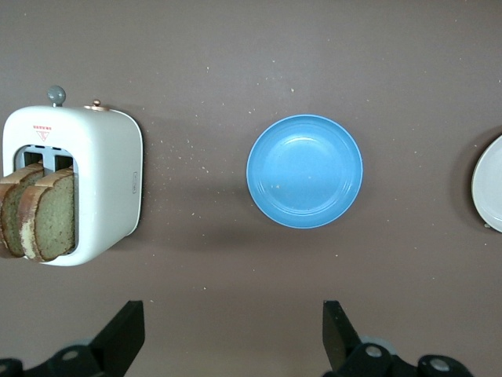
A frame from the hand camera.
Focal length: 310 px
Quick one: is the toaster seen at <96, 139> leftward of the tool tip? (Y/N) Y
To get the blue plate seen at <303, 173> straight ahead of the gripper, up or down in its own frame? up
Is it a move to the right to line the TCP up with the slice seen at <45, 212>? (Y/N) N
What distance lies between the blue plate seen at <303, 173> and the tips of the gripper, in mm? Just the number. 401
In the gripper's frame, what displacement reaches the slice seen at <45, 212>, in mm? left by 237, up by 21, forward by 196
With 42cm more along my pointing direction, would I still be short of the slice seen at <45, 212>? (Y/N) N
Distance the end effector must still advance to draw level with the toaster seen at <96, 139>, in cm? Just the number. 25.2
